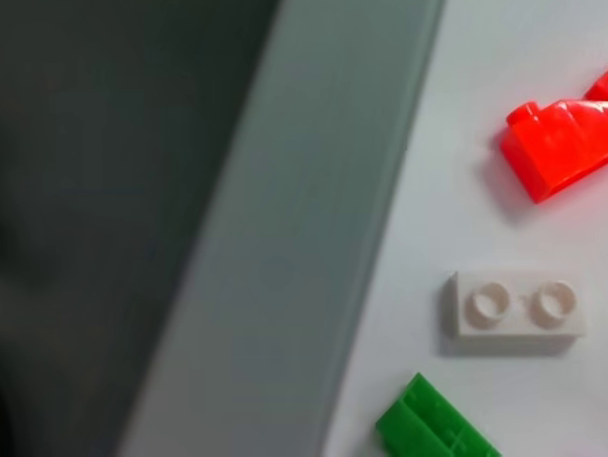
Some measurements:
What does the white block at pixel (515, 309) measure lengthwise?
Around 1.2 inches long.
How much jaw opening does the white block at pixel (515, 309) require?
About 0.7 inches across.
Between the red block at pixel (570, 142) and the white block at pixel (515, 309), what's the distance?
roughly 1.8 inches
